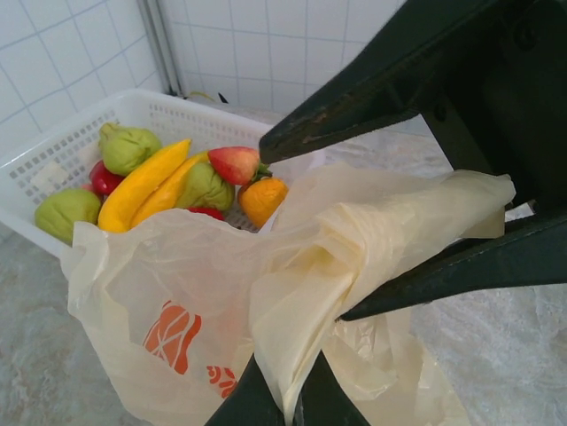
From the look of it, the bunched handle at <292, 302> is 87 millimetres from the camera.
From the look of it, the surface at <63, 396> is 333 millimetres from the camera.
From the look of it, the surface at <283, 24> is 619 millimetres from the camera.
From the look of it, the surface at <494, 367> is 337 millimetres from the camera.
From the look of it, the surface at <440, 93> is 130 millimetres from the camera.
From the look of it, the surface at <543, 392> is 321 millimetres from the camera.
For the surface at <65, 177> versus the surface at <497, 121>, closer to the camera is the surface at <497, 121>.
Taking depth into account, the surface at <440, 93> and the bunched handle at <292, 302> are 98 millimetres apart.
